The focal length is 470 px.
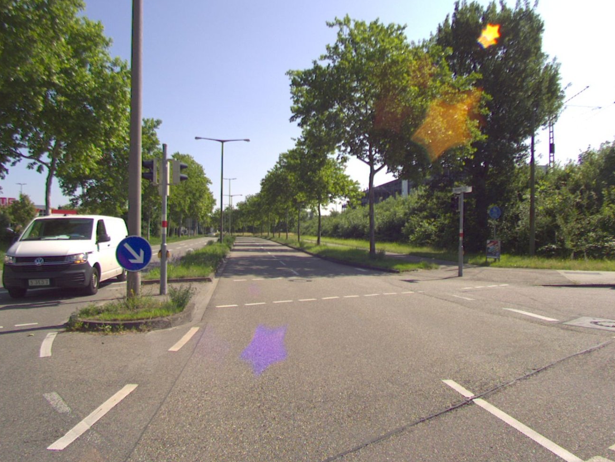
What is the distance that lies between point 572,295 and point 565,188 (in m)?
22.0

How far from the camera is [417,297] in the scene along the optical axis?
12.4 m

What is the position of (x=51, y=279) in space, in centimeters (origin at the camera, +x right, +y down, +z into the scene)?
(-587, 109, 1068)

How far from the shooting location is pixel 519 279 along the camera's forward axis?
17965mm

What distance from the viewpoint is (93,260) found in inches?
442

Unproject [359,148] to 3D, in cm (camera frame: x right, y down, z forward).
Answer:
(311, -476, 2822)

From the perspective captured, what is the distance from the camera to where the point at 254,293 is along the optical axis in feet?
39.8

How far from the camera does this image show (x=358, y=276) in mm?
18512

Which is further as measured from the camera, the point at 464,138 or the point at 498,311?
the point at 464,138

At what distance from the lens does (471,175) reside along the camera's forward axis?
30.6 metres

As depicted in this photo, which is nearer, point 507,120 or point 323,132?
point 323,132

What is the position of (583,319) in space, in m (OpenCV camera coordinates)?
(5.32, 1.67, 9.28)

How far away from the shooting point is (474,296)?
13.2 m

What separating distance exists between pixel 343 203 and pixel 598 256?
78.1ft

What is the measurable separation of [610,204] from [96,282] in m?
27.2

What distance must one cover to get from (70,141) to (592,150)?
3371cm

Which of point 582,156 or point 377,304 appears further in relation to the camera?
point 582,156

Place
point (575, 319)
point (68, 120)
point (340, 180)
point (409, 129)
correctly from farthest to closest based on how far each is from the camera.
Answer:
point (340, 180)
point (68, 120)
point (409, 129)
point (575, 319)

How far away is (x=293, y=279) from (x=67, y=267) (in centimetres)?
762

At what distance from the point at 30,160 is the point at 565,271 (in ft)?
90.1

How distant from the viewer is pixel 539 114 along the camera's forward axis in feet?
97.7

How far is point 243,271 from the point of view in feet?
61.8

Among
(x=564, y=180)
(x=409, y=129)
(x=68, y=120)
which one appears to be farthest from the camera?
(x=564, y=180)
